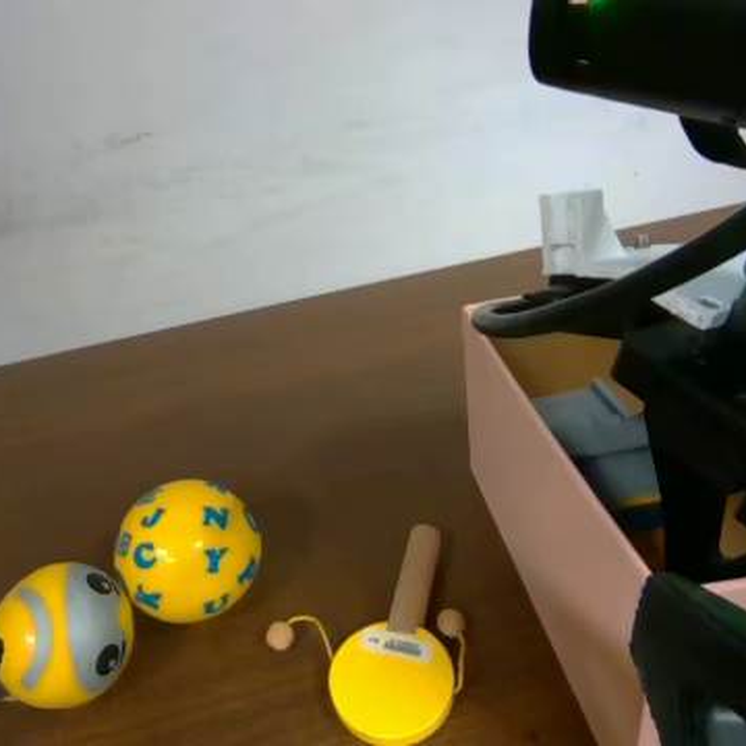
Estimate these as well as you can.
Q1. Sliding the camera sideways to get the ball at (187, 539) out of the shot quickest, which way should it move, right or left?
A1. right

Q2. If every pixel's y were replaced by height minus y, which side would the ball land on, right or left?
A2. left

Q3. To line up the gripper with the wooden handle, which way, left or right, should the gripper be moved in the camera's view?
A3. right

